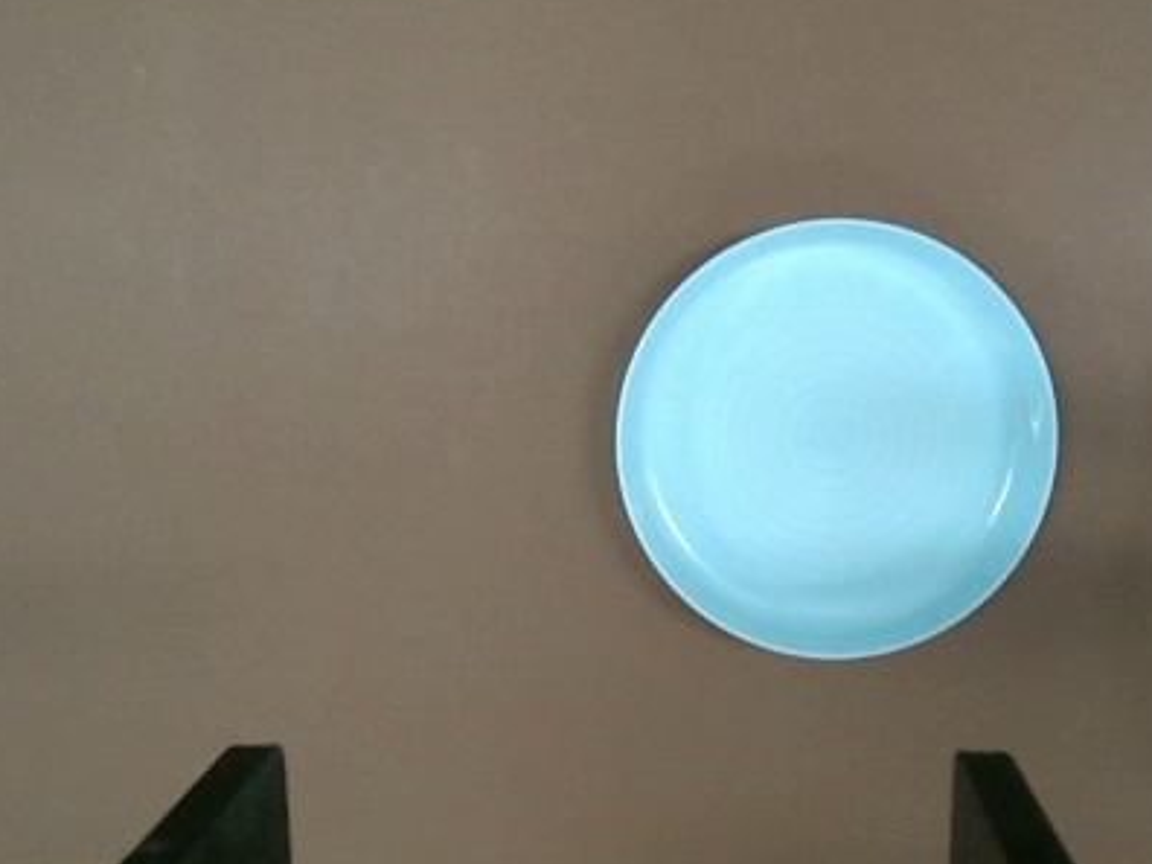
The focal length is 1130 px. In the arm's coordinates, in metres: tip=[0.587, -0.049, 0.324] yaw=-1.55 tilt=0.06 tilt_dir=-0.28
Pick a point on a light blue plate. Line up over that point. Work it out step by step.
Light blue plate: at (839, 402)
Going straight down, the gripper lands at: (655, 510)
Error right in the image ≈ 0.080 m
Error up in the image ≈ 0.044 m
Image right, in the arm's axes = (cos(yaw), sin(yaw)) = (cos(-1.55), sin(-1.55)) = (0.021, -1.000)
Image up, in the arm's axes = (-sin(yaw), cos(yaw)) = (1.000, 0.021)
Move = error right × image right + error up × image up = 0.080 × (0.021, -1.000) + 0.044 × (1.000, 0.021) = (0.046, -0.079) m
Goal = tip + move = (0.587, -0.049) + (0.046, -0.079) = (0.633, -0.128) m
Length of the move = √(0.046² + (-0.079)²) = 0.091 m
Lined up to begin with (within 0.02 m)? 0.091 ≥ 0.02, so no
